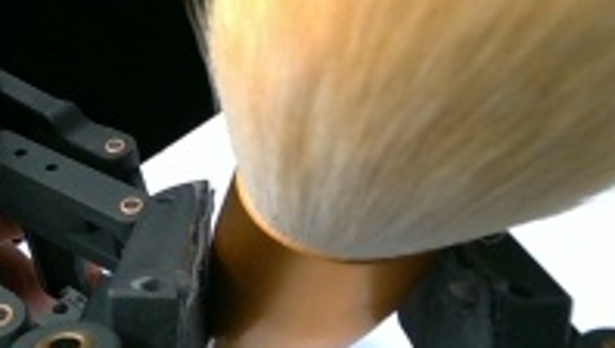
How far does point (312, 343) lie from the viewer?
4.31 inches

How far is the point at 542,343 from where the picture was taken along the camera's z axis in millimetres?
75

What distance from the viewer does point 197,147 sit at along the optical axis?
0.495 m

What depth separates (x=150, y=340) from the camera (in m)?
0.071

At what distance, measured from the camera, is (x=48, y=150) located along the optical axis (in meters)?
0.158

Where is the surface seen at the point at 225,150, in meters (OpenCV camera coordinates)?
(-0.059, -0.016, 0.474)

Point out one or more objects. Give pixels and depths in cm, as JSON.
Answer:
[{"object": "gold ferrule", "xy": [284, 306], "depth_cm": 9.2}]

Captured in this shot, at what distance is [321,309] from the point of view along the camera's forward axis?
99 millimetres

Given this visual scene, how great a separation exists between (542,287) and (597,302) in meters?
0.201

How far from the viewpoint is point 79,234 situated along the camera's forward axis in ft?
0.512

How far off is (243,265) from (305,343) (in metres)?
0.029

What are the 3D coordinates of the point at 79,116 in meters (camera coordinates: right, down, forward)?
(-0.059, -0.015, 0.168)

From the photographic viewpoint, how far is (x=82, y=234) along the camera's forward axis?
156 mm
